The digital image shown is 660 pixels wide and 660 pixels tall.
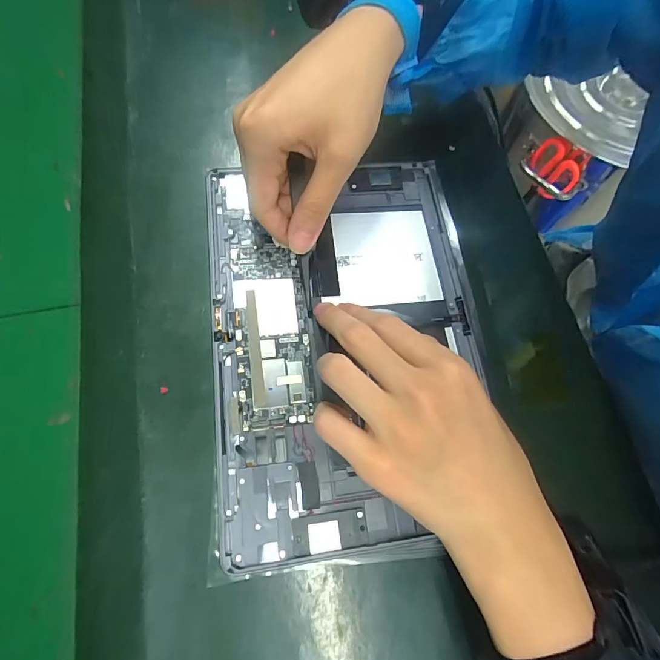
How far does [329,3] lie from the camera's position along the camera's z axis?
254 mm

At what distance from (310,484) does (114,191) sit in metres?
0.295

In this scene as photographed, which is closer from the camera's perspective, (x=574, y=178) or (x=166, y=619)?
(x=166, y=619)

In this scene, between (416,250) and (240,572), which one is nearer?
(240,572)

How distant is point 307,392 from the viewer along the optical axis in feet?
0.766

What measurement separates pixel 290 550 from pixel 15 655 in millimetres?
189

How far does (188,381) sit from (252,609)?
152 mm

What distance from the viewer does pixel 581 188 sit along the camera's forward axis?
77.2 centimetres

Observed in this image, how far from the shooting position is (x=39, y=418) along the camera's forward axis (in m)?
0.290

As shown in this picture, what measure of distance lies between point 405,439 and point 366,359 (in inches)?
1.68

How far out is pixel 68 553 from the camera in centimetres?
25.7

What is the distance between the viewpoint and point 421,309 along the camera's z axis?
263mm

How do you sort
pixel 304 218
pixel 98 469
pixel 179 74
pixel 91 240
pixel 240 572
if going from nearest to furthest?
pixel 240 572 → pixel 304 218 → pixel 98 469 → pixel 91 240 → pixel 179 74

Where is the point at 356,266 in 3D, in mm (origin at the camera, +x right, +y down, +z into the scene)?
(19, -44, 267)

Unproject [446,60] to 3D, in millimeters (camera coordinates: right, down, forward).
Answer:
(83, -193, 278)

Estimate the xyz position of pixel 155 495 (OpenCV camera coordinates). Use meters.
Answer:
(-0.116, 0.110, 0.258)

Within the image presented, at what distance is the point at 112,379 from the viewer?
27.8cm

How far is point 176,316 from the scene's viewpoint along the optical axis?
300mm

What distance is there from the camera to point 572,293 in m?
0.428

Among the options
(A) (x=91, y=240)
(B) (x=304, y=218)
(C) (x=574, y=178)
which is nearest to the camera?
(B) (x=304, y=218)

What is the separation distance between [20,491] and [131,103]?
34.4 cm

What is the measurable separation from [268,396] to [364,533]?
92mm

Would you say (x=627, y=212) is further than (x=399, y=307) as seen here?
Yes
